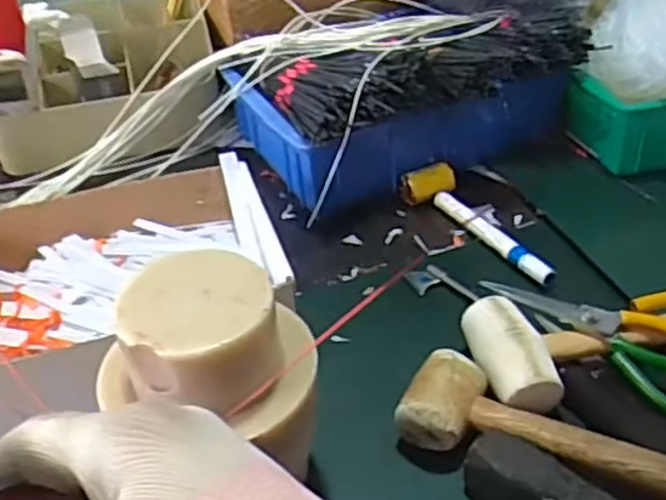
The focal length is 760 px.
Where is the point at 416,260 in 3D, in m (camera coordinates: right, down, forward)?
(0.070, 0.009, 0.628)

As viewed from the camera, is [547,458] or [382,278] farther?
[382,278]

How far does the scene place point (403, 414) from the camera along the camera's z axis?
1.503 ft

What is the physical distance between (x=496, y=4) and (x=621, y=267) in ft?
0.918

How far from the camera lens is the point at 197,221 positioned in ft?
2.077

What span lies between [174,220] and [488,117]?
0.310 meters

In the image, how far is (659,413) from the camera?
46.0 cm

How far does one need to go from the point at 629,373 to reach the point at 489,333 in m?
0.091

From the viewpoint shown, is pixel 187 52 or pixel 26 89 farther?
pixel 187 52

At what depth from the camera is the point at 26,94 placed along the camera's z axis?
0.728 m

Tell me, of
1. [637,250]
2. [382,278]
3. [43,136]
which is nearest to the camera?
[382,278]

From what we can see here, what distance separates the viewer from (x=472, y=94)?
24.76 inches

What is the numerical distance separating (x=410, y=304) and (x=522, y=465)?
0.607 ft

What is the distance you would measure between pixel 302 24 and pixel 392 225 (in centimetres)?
23.0

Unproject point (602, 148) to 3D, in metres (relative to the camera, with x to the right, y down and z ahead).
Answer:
(0.255, -0.096, 0.711)

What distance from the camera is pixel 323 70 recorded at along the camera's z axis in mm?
679

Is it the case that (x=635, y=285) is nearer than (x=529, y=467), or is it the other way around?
(x=529, y=467)

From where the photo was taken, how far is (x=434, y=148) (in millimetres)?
711

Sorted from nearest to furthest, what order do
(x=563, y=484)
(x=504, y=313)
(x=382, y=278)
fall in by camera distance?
(x=563, y=484) → (x=504, y=313) → (x=382, y=278)

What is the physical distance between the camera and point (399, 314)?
1.873 feet

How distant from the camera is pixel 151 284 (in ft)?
1.258

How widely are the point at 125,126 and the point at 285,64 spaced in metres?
0.172

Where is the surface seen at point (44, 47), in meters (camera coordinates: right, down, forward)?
(-0.303, -0.212, 0.804)
